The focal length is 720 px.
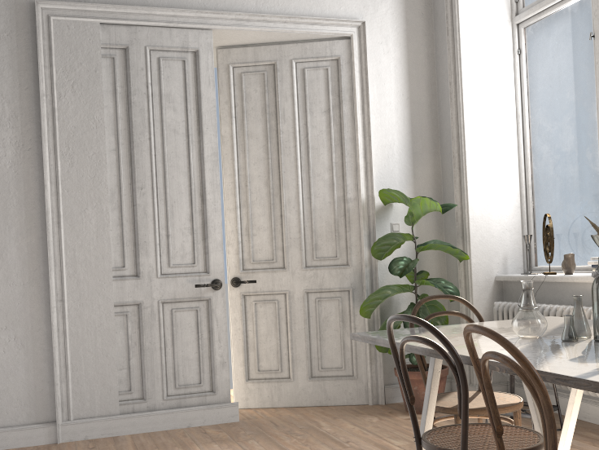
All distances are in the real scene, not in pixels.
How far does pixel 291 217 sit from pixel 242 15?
1.52m

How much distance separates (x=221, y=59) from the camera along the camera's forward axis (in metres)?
5.68

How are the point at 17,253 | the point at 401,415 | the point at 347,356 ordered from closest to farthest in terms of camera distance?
the point at 17,253 < the point at 401,415 < the point at 347,356

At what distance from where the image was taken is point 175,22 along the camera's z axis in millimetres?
5155

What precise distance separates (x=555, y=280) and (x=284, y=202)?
6.72 feet

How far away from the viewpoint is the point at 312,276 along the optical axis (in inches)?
218

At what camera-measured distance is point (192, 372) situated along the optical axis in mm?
5080

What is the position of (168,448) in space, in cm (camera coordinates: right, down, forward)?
(-81, 139, 441)

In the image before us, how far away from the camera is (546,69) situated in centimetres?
534

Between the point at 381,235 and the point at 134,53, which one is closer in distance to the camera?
the point at 134,53

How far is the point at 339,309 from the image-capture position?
5527mm

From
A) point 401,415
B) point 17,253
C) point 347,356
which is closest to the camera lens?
point 17,253

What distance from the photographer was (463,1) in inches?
217

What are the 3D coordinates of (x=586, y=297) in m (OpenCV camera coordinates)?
(1.84, 0.46, 4.63)

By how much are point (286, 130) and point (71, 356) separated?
7.58ft

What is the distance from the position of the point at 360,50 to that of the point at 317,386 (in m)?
2.59

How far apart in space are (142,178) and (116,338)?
3.67 feet

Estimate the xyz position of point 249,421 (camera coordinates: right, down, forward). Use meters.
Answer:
(-0.36, 1.40, 5.07)

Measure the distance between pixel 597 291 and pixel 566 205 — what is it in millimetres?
2737

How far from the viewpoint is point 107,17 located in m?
5.01

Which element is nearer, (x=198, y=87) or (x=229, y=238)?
(x=198, y=87)

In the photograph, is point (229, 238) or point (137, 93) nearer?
point (137, 93)

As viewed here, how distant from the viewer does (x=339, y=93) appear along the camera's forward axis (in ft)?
18.4
